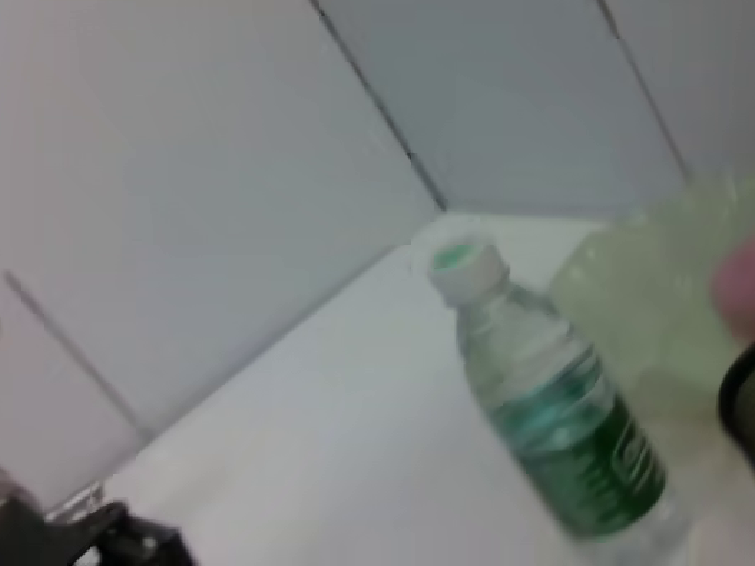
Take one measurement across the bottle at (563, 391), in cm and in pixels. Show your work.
Real span ≈ 5.5 cm
Edge pixels: (495, 432), (604, 367)
Span in pixels = √((604 - 495)² + (432 - 367)²) = 127 px
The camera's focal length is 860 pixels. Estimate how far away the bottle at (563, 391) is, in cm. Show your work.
Depth = focal length · real span / span in pixels = 860 · 5.5 / 127 = 37.2 cm
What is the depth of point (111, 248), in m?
0.819
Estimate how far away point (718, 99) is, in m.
0.547
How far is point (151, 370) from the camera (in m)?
0.844
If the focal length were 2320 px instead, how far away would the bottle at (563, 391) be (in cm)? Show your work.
Depth = focal length · real span / span in pixels = 2320 · 5.5 / 127 = 100.5 cm
